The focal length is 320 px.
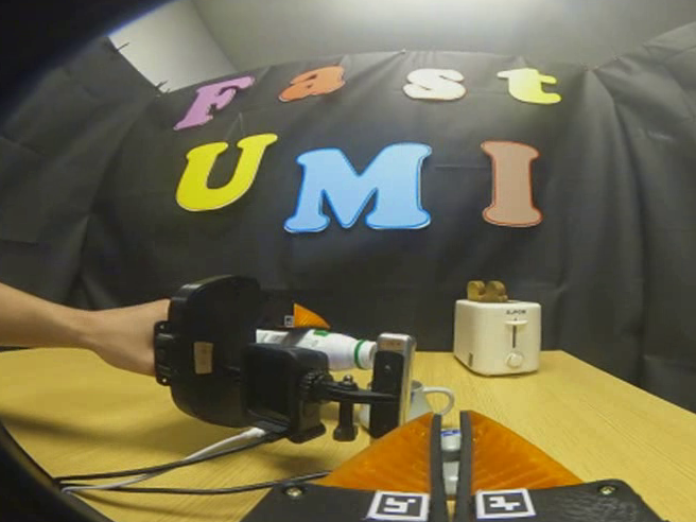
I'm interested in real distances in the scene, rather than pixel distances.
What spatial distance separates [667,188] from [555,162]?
0.339 meters

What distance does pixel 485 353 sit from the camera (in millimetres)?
506

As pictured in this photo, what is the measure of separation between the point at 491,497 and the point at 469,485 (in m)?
0.014

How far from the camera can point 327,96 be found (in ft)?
2.895

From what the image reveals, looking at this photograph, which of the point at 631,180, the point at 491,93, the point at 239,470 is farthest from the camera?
the point at 491,93

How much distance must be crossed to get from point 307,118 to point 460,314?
773 millimetres

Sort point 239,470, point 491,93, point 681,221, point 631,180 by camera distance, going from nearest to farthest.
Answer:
point 239,470, point 681,221, point 631,180, point 491,93

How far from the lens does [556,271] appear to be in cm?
68.8

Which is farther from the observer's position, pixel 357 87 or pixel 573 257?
pixel 357 87

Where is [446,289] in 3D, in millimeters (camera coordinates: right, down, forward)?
(232, 74, 739)

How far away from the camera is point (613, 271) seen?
1.889 feet

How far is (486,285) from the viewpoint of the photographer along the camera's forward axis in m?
0.628

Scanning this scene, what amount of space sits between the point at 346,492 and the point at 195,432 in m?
0.324

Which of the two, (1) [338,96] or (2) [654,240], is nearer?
(2) [654,240]

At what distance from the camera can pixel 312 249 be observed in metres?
0.807

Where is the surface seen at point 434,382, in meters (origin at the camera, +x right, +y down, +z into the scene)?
(0.139, 0.230, 0.490)

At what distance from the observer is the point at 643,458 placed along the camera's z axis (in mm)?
130

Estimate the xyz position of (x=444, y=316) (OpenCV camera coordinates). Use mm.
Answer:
(227, 150, 733)

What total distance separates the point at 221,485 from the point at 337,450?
0.430ft

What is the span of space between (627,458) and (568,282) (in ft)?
2.070

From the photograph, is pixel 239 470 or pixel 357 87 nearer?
pixel 239 470

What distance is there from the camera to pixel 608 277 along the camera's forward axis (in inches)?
23.02

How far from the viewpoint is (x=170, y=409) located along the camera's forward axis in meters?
0.343
